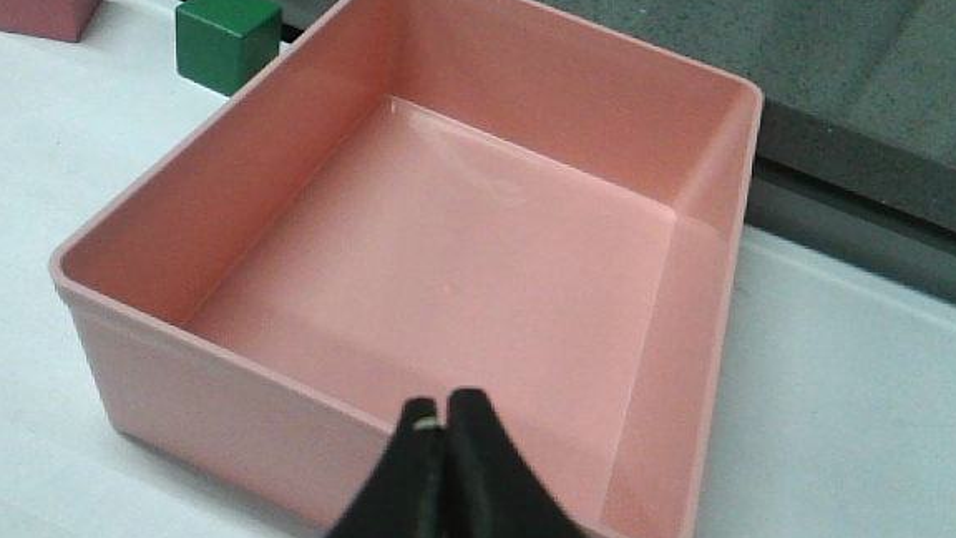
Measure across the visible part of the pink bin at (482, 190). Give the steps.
Actual size ≈ 25.6 cm
Edge pixels: (117, 200), (727, 298)
Size in the image = √((727 - 117)² + (298 - 200)²) = 618 px
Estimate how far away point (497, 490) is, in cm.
8.5
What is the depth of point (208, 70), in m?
0.531
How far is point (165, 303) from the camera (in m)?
0.376
